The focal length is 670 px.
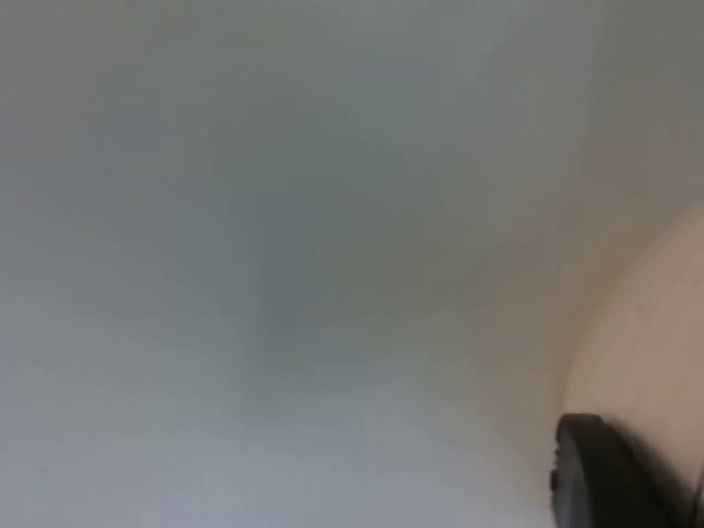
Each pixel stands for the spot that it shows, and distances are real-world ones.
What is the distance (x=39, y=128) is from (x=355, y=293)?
0.224 feet

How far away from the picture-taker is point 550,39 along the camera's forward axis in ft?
0.498

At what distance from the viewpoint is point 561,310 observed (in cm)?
16.7

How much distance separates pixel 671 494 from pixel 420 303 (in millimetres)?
70

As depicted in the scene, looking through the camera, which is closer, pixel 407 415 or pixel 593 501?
pixel 593 501

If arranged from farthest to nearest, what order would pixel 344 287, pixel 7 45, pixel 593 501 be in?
pixel 344 287, pixel 7 45, pixel 593 501

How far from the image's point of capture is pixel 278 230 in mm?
138

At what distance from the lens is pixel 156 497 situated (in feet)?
0.456

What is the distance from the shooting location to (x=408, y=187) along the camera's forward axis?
0.146 m

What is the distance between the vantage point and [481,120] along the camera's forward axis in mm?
149

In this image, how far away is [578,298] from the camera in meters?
0.168

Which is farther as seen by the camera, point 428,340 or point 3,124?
point 428,340

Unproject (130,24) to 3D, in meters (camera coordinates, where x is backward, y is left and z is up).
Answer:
(-0.121, 0.040, 0.045)

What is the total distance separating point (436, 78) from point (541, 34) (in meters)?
0.028

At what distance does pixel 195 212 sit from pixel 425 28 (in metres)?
0.061

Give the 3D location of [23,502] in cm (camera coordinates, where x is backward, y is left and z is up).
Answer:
(-13.0, 6.3, -4.3)

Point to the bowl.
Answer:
(649, 331)

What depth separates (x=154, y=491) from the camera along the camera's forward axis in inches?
5.45
